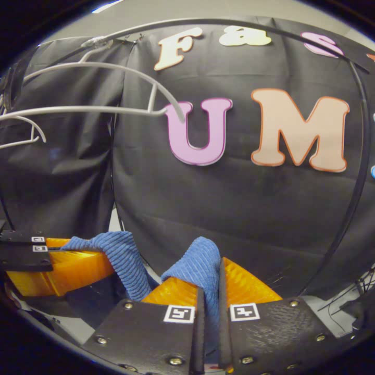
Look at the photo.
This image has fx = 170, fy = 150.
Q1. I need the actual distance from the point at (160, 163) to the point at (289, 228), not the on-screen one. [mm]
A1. Estimated: 620 millimeters.

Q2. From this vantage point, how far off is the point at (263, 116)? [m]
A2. The depth is 0.465 meters.

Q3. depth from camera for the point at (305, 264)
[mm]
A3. The depth is 524 millimeters.

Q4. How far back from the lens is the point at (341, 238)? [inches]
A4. Around 16.8 inches.

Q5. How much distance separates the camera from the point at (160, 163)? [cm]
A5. The camera is 73.3 centimeters from the point at (160, 163).

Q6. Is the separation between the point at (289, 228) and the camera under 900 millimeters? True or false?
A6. true

